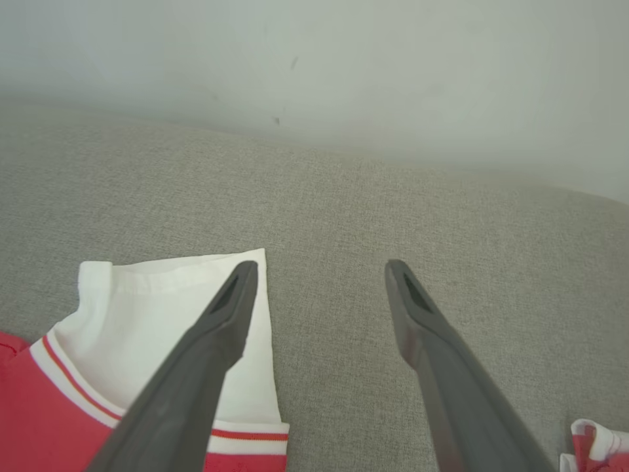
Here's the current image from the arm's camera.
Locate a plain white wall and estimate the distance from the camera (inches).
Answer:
(371, 59), 14.2 in
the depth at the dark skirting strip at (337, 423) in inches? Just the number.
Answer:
no dark skirting strip visible
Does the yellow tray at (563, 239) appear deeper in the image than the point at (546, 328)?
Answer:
no yellow tray in view
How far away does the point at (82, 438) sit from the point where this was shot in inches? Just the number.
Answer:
6.7
